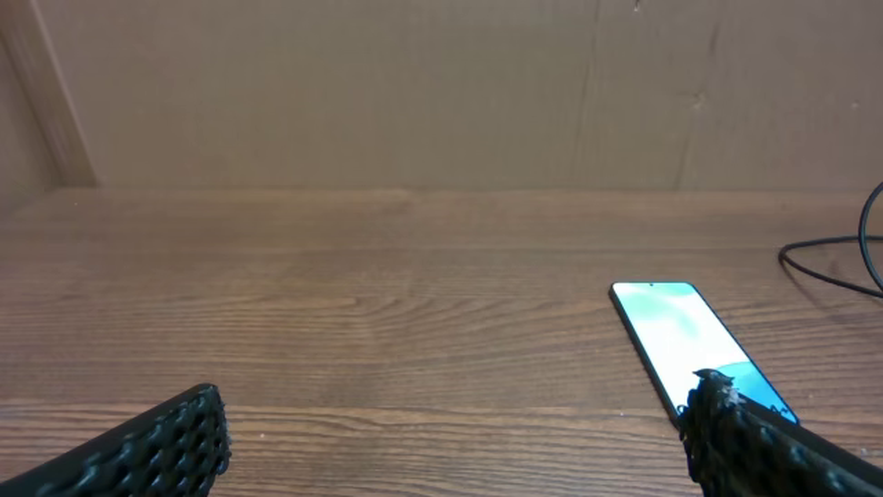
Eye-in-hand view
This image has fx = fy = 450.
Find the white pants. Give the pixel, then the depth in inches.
No white pants in view, so I can't say.

